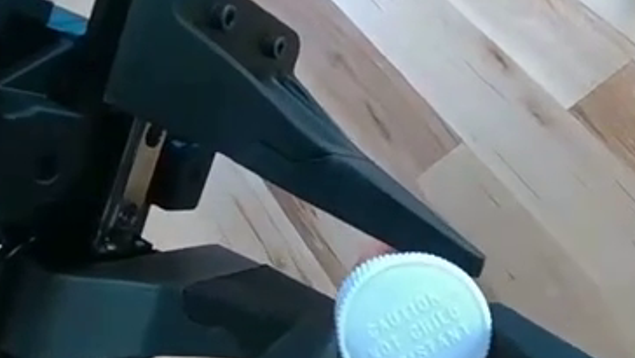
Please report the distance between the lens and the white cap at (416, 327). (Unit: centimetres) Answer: 9.1 centimetres from the camera.
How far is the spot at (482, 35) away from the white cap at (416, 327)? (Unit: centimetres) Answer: About 21.5 centimetres.
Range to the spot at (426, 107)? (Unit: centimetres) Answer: 26.9 centimetres.
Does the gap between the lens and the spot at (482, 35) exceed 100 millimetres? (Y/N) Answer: Y.
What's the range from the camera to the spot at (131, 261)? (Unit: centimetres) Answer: Estimated at 12.6 centimetres.
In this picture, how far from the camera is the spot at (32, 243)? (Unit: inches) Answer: It's roughly 4.7 inches from the lens.
